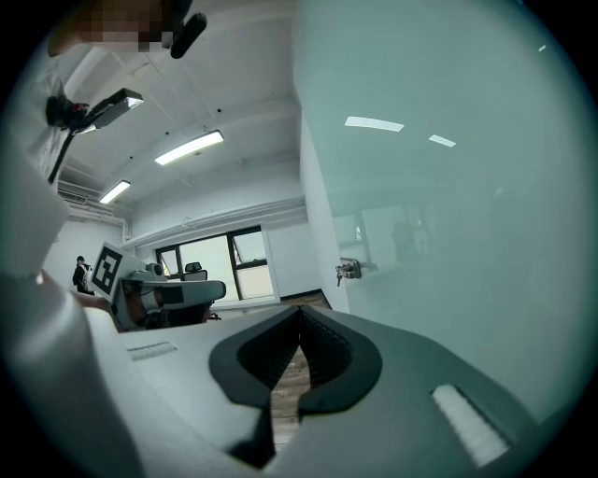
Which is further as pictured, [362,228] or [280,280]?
[280,280]

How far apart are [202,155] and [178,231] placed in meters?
1.716

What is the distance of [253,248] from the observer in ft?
10.101

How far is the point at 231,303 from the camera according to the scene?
2785mm

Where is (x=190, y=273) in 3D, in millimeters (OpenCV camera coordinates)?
(-2053, 691, 2181)

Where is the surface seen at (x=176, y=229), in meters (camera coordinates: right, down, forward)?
(-2.619, -0.141, 2.395)

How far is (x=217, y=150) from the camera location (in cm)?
224.5

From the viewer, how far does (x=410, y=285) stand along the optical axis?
26.7cm

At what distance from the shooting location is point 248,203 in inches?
107.27

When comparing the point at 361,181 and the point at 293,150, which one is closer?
the point at 361,181

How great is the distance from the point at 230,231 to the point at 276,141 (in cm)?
214.2

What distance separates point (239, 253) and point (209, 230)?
858mm

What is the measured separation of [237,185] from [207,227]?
1138 mm

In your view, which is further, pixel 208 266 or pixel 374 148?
pixel 208 266

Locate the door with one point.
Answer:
[449, 216]

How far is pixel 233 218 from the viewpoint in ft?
9.147

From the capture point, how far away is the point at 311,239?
289.9 centimetres

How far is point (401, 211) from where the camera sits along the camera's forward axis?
0.267 metres
